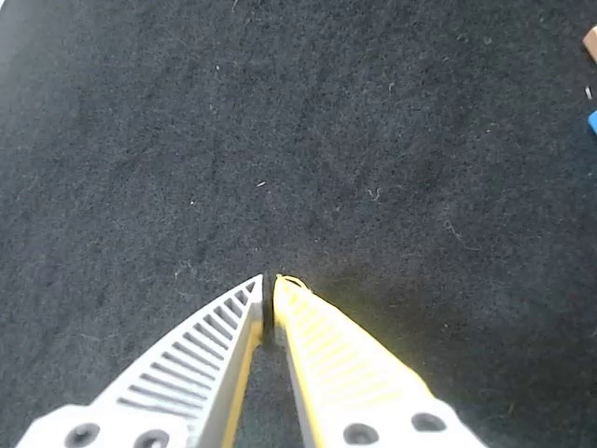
Prompt: Next, the distance between the spot at pixel (197,337) and the spot at pixel (218,238). I need it in mm.
Response: Approximately 55 millimetres

Prompt: whether the spot at pixel (313,224) is farther from the viewer than the spot at pixel (197,337)
Answer yes or no.
Response: Yes

Prompt: which is deeper the spot at pixel (67,253) or the spot at pixel (484,263)
Response: The spot at pixel (67,253)

Prompt: what depth is the spot at pixel (21,160) at
I need it in mm.
Response: Approximately 174 millimetres

Prompt: From where this photo was taken, how far away is the spot at pixel (218,238) in mm?
Response: Approximately 151 millimetres

